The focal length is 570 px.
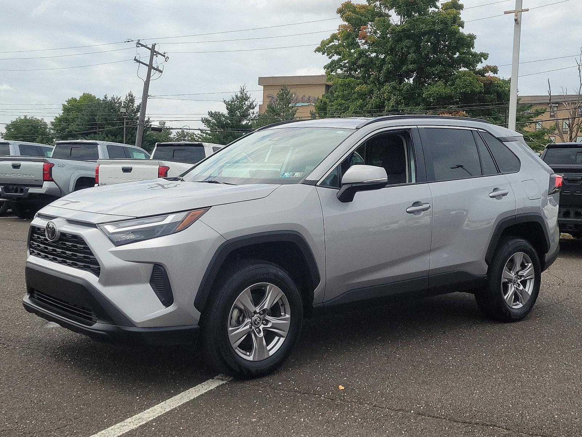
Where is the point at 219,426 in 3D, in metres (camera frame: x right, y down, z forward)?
(-0.39, 1.14, 3.12)

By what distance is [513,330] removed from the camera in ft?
16.8

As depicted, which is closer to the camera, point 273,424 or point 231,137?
point 273,424

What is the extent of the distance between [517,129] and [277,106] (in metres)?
35.8

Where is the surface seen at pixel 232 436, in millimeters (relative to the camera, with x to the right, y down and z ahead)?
(-306, 1151, 3021)

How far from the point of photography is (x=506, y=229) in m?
5.34

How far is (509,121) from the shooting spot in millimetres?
17906

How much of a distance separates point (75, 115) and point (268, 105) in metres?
23.6

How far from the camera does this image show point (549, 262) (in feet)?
18.9

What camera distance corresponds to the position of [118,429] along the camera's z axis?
3.04 meters

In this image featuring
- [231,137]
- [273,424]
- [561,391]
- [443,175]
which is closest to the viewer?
[273,424]

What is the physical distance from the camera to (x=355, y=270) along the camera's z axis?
415 centimetres

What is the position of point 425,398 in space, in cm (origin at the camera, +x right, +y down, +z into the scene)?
(84, 112, 356)

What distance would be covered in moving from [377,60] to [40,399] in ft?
112

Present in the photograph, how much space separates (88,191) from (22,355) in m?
1.28

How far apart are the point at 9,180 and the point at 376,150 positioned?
10549mm

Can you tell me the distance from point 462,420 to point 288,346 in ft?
3.94

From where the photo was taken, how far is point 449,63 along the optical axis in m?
33.8

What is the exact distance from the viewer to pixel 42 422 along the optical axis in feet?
10.2

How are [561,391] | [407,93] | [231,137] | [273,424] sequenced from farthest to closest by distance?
1. [231,137]
2. [407,93]
3. [561,391]
4. [273,424]

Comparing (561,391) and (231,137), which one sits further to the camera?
(231,137)

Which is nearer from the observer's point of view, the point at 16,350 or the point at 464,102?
the point at 16,350

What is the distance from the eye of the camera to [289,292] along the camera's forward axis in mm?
3834
